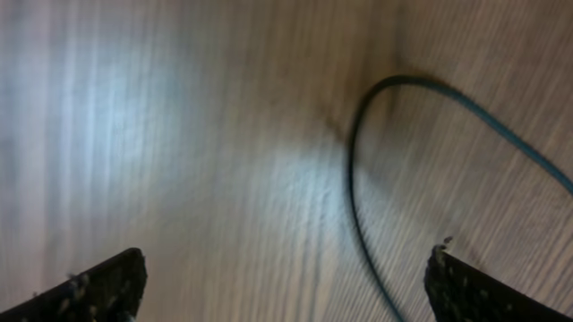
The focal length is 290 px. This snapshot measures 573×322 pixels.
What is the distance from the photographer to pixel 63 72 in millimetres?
154

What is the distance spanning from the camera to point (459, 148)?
0.160 metres

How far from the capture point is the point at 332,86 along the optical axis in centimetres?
15.2

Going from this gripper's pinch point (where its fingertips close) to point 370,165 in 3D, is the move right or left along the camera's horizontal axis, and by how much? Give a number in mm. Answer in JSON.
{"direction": "right", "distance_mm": 48}

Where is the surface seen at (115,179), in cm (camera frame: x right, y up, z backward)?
(-10.4, -1.1, -17.4)

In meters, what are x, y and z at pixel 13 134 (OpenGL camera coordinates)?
(-0.158, 0.016, -0.166)

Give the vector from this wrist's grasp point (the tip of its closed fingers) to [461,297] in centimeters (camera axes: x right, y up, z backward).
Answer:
(4.6, -0.1, 2.1)

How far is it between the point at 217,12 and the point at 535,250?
23.3cm

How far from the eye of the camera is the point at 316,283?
7.61 inches

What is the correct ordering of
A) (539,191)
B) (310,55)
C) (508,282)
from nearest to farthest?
(310,55)
(539,191)
(508,282)

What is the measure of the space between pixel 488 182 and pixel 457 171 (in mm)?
20

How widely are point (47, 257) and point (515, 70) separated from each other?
30.3 centimetres

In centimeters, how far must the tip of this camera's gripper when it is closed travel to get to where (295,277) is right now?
10.7

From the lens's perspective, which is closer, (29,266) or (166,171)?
(166,171)

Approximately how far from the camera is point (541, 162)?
0.162m

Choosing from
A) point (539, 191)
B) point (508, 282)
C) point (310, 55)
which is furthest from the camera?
point (508, 282)

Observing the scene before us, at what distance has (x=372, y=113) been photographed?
15.6cm

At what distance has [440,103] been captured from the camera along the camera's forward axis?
0.153 meters

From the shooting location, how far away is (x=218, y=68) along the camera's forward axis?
0.495 feet

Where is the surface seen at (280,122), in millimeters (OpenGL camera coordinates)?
(-4, 21, -159)

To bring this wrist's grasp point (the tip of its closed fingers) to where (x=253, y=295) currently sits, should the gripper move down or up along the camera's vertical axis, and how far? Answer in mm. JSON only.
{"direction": "down", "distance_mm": 58}

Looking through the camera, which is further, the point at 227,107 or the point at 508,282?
the point at 508,282

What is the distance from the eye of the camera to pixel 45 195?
0.587 ft

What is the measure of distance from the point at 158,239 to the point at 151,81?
9.9 centimetres

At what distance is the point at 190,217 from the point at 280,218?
56 millimetres

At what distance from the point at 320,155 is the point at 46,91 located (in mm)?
155
